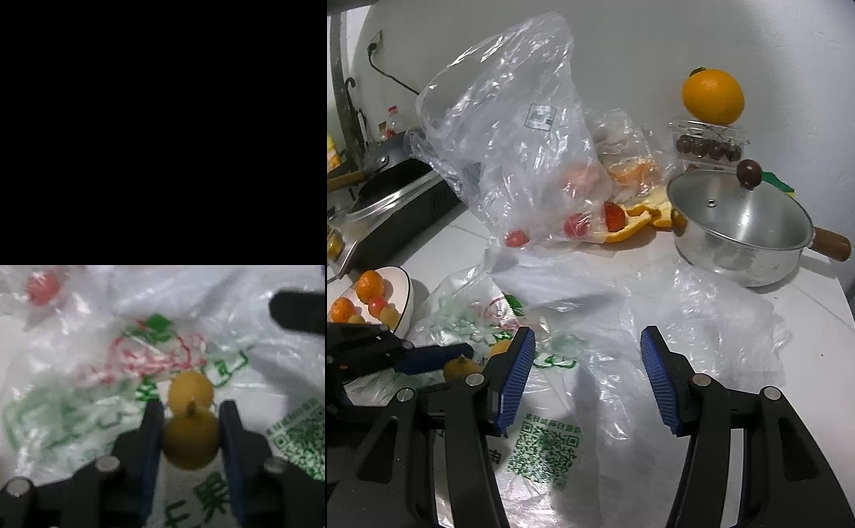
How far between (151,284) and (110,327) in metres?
0.03

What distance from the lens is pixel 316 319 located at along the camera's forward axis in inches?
3.88

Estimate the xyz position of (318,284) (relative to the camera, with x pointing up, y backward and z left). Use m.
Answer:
(0.064, -0.150, -0.093)

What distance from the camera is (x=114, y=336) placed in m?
0.16

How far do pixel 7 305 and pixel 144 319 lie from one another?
14.3cm

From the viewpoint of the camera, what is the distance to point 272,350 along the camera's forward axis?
0.18 m

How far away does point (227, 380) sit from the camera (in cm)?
17.9

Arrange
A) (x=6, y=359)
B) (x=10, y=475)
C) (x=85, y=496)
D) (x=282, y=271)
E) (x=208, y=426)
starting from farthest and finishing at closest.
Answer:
(x=6, y=359), (x=282, y=271), (x=10, y=475), (x=208, y=426), (x=85, y=496)

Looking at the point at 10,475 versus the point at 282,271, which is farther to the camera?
the point at 282,271

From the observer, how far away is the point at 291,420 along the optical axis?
16.3 centimetres

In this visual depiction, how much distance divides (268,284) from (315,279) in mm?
30

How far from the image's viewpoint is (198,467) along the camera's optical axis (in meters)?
0.12

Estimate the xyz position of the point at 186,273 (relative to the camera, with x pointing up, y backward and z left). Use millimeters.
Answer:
(68, -153, -13)

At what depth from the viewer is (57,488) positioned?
83 mm

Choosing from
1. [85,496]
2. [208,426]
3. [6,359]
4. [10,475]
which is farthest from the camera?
[6,359]

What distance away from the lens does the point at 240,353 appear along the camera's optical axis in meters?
0.19

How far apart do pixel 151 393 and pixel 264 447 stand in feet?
0.31

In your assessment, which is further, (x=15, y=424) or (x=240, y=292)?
(x=240, y=292)

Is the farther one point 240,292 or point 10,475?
point 240,292

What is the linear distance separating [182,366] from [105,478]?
0.334 feet

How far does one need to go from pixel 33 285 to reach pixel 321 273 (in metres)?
0.21

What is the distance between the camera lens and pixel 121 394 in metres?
0.17

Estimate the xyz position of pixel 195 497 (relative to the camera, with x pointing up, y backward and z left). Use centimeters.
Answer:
(-5.2, -14.4, -1.5)
